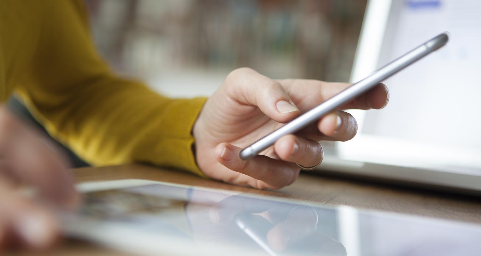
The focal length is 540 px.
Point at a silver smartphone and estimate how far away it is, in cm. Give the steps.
Position in the image: (345, 95)
Edge pixels: (241, 157), (447, 35)
Size in the image = sqrt((447 - 241)**2 + (157 - 35)**2) = 239 px
Actual size ~ 14.0 cm
Distance = focal length * actual size / size in the image = 540 * 14.0 / 239 = 31.6 cm
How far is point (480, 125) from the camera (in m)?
0.461
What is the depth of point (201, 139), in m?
0.451
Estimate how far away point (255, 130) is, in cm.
43.4
